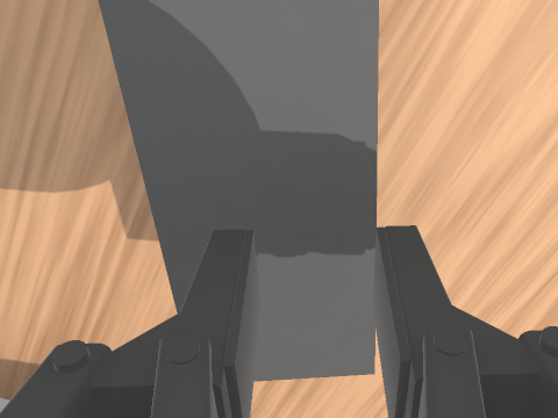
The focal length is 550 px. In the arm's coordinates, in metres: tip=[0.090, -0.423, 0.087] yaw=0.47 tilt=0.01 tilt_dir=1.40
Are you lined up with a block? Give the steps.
Block: at (264, 158)
Where the gripper would land: (314, 225)
Offset right in the image ≈ -0.010 m
Offset up in the image ≈ 0.018 m
Image right, in the arm's axes = (cos(yaw), sin(yaw)) = (cos(0.47), sin(0.47)) = (0.892, 0.453)
Image up, in the arm's axes = (-sin(yaw), cos(yaw)) = (-0.453, 0.892)
Move = offset right × image right + offset up × image up = -0.010 × (0.892, 0.453) + 0.018 × (-0.453, 0.892) = (-0.017, 0.012) m
New position = tip + move = (0.090, -0.423) + (-0.017, 0.012) = (0.073, -0.411) m
Distance to move = √((-0.017)² + 0.012²) = 0.021 m
Lined up (within 0.02 m)? 0.021 ≥ 0.02, so no
